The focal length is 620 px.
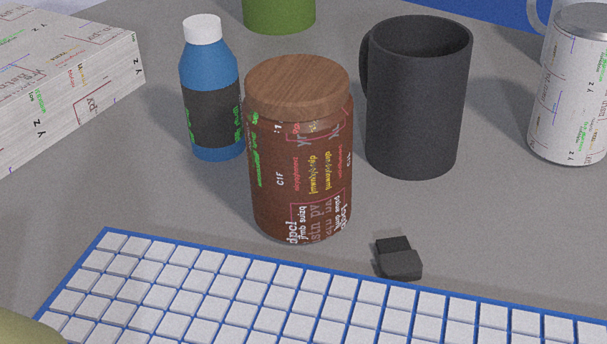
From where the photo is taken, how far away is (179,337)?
0.375m

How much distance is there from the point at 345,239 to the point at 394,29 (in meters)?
0.181

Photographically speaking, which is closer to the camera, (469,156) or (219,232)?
(219,232)

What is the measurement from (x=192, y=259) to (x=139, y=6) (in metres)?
0.513

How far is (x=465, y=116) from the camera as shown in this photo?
0.590 m

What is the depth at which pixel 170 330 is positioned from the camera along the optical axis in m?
0.379

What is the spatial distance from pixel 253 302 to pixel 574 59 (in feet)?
0.984

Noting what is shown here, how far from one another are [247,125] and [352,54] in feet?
1.043

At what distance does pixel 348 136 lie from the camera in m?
0.419

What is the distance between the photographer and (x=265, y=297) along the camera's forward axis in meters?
0.401

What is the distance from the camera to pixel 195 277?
41.3 centimetres

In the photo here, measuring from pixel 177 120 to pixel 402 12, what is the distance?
34.7cm

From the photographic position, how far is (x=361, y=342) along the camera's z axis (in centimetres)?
36.7

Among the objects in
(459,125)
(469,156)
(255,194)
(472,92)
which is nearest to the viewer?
(255,194)

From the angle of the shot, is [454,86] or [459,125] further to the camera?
[459,125]

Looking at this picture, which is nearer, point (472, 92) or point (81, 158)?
point (81, 158)

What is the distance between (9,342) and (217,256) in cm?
22.0

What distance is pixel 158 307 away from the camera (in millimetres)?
396

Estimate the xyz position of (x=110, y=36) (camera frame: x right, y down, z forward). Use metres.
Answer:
(-0.193, -0.135, 0.617)

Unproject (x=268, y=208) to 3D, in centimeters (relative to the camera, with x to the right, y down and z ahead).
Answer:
(-2.5, 2.6, 44.1)

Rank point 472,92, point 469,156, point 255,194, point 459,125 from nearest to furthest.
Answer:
1. point 255,194
2. point 459,125
3. point 469,156
4. point 472,92

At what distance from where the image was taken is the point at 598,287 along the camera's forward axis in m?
0.417

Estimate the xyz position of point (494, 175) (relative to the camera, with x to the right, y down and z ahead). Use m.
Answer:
(0.161, 0.003, 0.517)
